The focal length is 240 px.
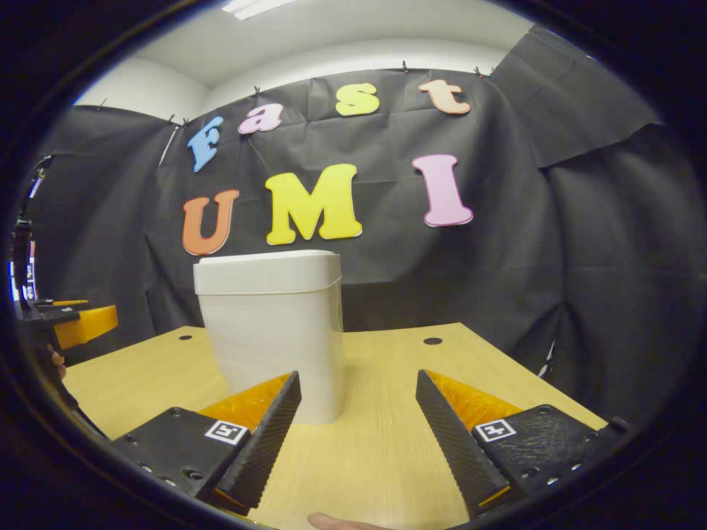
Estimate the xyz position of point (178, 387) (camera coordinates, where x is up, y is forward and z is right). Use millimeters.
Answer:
(-307, 346, -402)

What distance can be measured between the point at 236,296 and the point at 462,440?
282mm

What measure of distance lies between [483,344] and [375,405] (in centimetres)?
36.9

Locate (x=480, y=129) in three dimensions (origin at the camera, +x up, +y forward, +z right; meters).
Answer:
(0.602, 0.658, 0.479)

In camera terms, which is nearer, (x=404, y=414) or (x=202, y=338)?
(x=404, y=414)

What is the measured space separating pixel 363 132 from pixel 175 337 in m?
1.178

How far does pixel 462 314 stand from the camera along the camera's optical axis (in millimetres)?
736

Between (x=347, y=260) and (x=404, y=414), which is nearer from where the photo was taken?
(x=404, y=414)

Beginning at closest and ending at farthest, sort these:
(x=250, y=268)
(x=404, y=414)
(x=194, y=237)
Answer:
(x=250, y=268)
(x=404, y=414)
(x=194, y=237)

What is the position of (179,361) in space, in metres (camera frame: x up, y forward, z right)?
(-0.308, 0.486, -0.513)

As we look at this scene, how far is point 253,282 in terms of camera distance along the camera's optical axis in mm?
263

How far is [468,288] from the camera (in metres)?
0.723

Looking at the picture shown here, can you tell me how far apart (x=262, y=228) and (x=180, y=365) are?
0.610 metres

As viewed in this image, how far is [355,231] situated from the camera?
30.70 inches

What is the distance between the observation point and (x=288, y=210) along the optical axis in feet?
2.671

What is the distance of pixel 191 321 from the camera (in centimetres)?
85.9

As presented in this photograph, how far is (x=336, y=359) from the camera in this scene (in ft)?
1.028

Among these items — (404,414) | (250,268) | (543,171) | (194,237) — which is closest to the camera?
(250,268)

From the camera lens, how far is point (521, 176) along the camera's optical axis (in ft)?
2.090

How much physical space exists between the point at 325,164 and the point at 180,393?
3.015 feet

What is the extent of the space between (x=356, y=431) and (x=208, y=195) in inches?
43.30

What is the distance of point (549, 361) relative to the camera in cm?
63.0

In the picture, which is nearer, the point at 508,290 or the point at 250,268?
the point at 250,268
